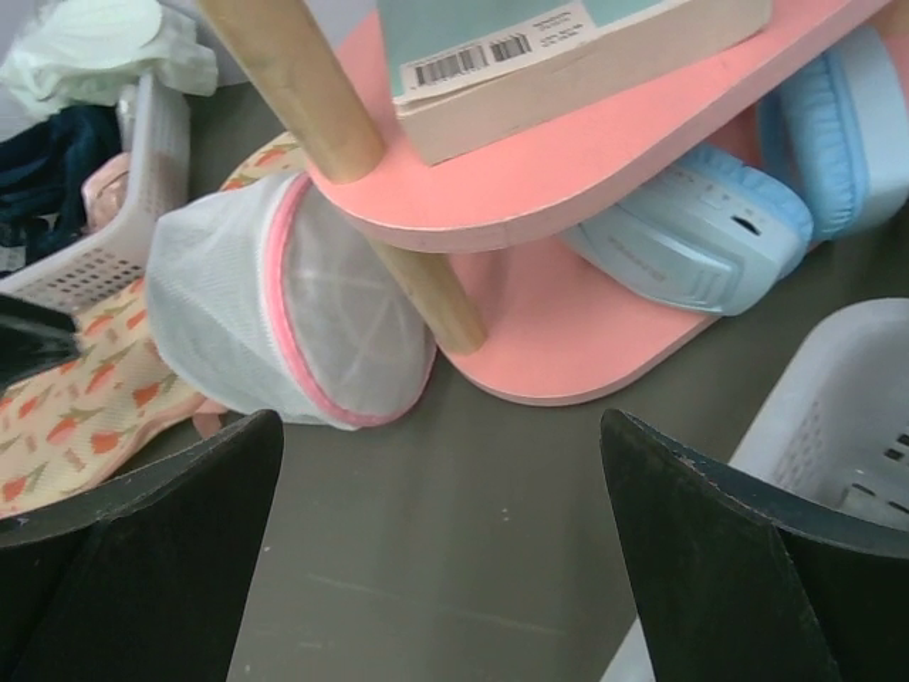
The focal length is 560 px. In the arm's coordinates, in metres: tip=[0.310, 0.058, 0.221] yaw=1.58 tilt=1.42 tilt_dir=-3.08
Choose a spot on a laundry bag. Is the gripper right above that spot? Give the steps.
Laundry bag: pixel (279, 313)
Spot straight below the gripper: (560, 558)
Offset right in the picture ≈ -0.116 m
Offset up in the picture ≈ 0.106 m
Picture right, in the arm's axes = (cos(yaw), sin(yaw)) = (cos(1.58), sin(1.58)) = (-0.009, 1.000)
Picture up, in the arm's axes = (-sin(yaw), cos(yaw)) = (-1.000, -0.009)
Move = offset right * picture right + offset up * picture up = -0.116 * (-0.009, 1.000) + 0.106 * (-1.000, -0.009) = (-0.105, -0.117) m
New position = tip + move = (0.310, 0.058) + (-0.105, -0.117) = (0.205, -0.059) m
Distance to move = sqrt((-0.105)^2 + (-0.117)^2) = 0.157 m
Lined up (within 0.02 m)? 0.157 >= 0.02, so no
